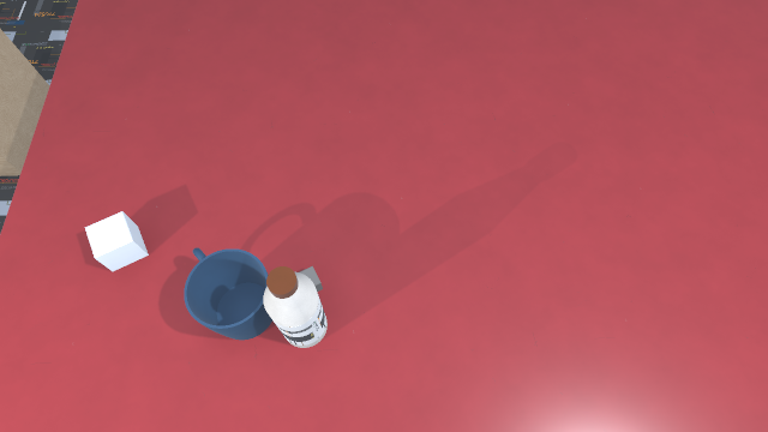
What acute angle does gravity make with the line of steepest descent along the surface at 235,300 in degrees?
90
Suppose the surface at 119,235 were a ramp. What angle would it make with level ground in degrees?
0
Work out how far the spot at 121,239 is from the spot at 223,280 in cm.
14.5
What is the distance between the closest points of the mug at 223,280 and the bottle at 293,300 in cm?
0.5
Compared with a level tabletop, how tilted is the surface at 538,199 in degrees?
0
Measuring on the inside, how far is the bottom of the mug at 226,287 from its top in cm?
9.1
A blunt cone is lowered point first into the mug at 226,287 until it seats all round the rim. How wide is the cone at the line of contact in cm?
9.1
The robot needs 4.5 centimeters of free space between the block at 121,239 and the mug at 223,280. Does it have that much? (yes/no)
Yes.
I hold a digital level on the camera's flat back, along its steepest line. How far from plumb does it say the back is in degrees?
63
